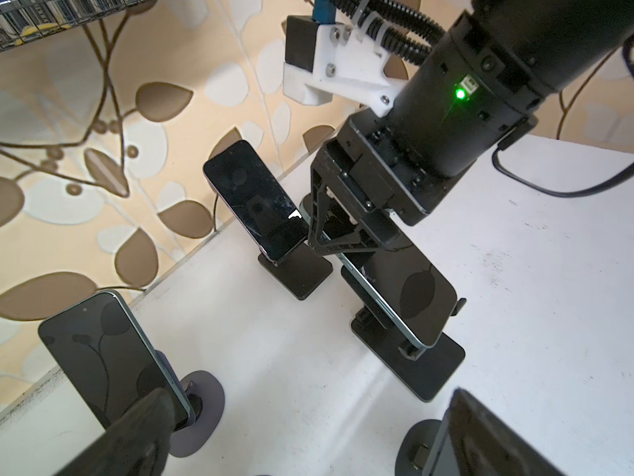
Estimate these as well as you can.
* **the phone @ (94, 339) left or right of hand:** left
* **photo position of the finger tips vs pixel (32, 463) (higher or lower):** higher
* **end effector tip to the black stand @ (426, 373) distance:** 25.1 cm
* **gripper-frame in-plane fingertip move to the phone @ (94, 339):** left by 19.4 cm / down by 9.6 cm
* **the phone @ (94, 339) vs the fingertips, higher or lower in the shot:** higher
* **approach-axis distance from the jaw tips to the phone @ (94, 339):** 13.0 cm
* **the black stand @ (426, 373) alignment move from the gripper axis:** right by 12.7 cm / down by 16.0 cm
